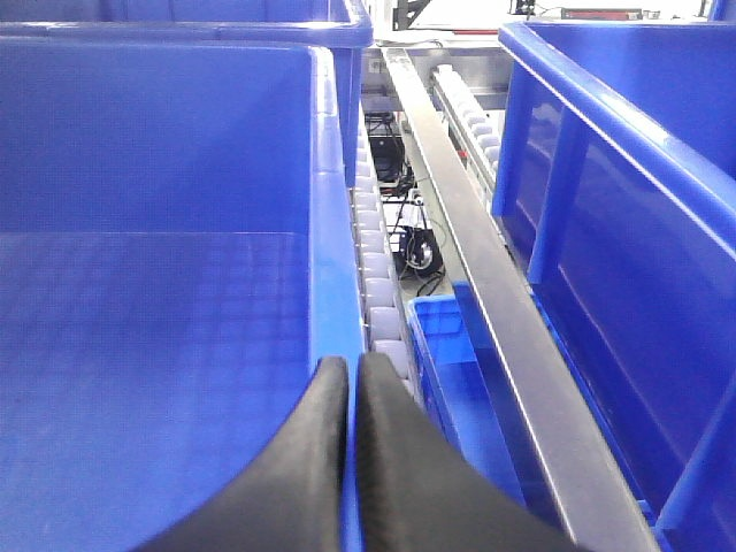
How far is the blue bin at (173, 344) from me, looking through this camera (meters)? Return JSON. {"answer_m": 0.366}
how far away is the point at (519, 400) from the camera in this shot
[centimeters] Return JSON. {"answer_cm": 32.0}
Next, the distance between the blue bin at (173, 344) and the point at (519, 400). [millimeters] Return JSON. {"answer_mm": 215}
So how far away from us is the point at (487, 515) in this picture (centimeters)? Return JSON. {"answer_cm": 6.5}
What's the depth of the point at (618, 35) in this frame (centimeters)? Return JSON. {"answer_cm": 45.2}
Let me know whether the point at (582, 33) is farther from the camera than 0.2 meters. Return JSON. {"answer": true}
